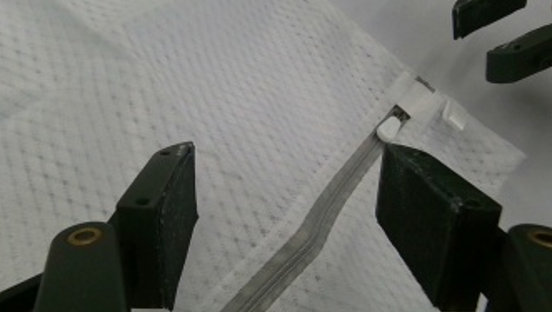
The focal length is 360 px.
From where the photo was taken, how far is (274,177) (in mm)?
175

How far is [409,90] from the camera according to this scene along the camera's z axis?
0.234m

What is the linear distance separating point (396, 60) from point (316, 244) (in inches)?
5.54

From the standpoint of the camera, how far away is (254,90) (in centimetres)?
19.3

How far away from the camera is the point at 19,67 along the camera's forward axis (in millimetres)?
152

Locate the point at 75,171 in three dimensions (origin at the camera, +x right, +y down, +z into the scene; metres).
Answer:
(-0.082, 0.006, 0.142)

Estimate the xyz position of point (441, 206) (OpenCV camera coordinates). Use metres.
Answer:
(0.035, 0.011, 0.079)

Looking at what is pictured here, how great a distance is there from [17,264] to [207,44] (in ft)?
0.443

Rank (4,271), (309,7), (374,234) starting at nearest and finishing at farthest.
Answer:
(4,271)
(374,234)
(309,7)

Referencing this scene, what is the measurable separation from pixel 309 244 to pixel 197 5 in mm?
144

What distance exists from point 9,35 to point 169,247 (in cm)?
14.7

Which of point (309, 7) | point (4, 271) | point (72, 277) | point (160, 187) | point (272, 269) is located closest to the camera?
point (72, 277)

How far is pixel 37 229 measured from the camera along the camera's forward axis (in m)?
0.128

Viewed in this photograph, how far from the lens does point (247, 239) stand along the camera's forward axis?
15.6 cm

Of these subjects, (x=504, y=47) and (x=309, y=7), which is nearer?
(x=504, y=47)

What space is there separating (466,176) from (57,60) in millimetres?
223

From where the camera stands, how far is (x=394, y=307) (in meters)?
0.166

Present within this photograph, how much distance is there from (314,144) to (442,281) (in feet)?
0.391

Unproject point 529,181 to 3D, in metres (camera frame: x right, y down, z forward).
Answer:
(0.163, 0.016, 0.243)

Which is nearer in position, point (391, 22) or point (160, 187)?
point (160, 187)

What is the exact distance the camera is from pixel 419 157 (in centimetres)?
9.9

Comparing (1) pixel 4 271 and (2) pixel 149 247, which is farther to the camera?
(1) pixel 4 271

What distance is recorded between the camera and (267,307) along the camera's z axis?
0.146m
